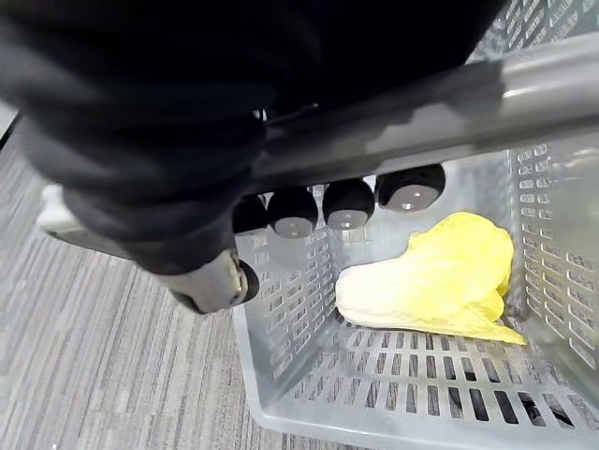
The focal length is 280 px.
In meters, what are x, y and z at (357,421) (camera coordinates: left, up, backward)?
(-0.051, -0.144, -0.220)

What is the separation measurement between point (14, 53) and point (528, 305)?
0.412m

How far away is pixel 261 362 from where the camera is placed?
0.237m

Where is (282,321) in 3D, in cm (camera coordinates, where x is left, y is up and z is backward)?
(0.9, -8.1, -27.0)

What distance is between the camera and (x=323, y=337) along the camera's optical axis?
340 mm

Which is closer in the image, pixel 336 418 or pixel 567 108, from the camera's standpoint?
pixel 567 108

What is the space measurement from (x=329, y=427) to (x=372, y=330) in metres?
0.137

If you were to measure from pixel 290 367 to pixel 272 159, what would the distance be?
242 mm

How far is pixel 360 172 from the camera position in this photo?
86 mm

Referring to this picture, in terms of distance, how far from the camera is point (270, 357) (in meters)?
0.250

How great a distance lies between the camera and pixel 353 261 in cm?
40.1

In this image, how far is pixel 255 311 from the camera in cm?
23.4

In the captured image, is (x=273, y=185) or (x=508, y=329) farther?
(x=508, y=329)

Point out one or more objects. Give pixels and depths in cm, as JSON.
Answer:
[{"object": "basket", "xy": [299, 309], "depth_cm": 30.4}]

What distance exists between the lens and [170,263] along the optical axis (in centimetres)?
6.9

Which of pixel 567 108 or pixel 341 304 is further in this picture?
pixel 341 304

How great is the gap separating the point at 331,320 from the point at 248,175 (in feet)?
1.114

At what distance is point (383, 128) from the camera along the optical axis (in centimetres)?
7.5
